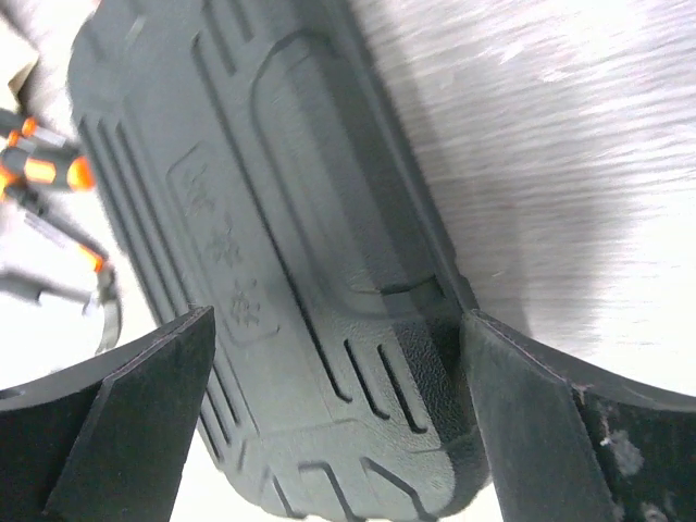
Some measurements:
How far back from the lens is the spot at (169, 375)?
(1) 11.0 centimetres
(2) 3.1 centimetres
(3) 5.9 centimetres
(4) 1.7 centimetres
1

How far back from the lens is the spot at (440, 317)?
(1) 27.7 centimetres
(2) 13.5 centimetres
2

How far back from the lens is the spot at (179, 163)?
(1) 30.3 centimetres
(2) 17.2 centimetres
2

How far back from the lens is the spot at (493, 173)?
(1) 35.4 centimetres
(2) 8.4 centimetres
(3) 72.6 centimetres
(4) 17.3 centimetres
4

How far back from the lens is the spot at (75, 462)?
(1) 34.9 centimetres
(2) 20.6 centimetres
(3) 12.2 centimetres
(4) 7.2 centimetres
4

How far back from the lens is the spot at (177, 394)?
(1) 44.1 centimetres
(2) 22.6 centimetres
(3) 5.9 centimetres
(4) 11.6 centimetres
4

